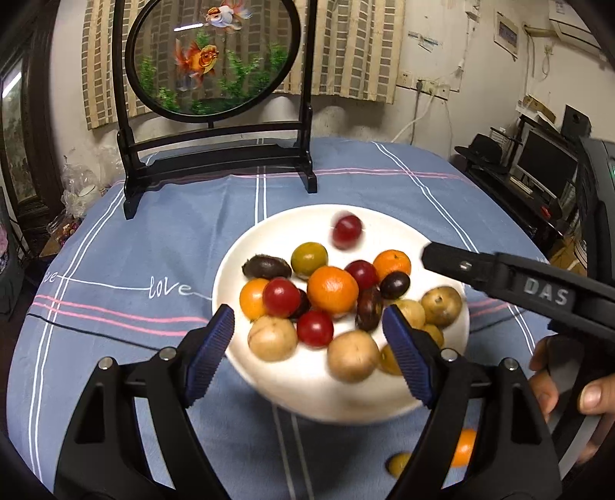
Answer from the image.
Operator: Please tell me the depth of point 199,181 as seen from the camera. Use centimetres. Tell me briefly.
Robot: I'd say 40.6 cm.
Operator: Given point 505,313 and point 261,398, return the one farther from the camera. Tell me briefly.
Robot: It would be point 505,313.
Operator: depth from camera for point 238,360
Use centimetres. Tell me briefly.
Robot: It's about 15.6 cm away.
